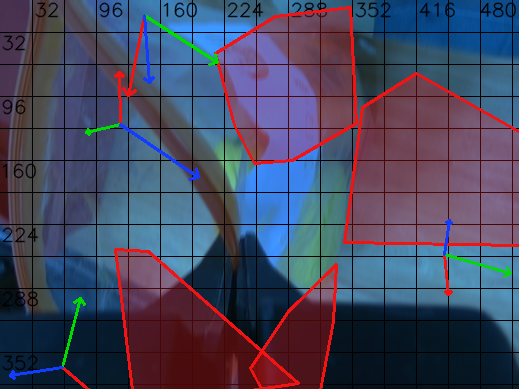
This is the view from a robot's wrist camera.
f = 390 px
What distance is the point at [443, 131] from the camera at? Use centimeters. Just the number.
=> 30.8
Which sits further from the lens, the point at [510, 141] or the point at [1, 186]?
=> point at [1, 186]
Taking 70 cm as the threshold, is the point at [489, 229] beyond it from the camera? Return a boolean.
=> False
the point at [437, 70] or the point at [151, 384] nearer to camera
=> point at [151, 384]
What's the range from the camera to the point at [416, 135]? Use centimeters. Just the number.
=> 31.5
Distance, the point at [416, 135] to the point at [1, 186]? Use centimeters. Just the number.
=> 48.1
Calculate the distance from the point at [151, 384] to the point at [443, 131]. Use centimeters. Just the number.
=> 32.0
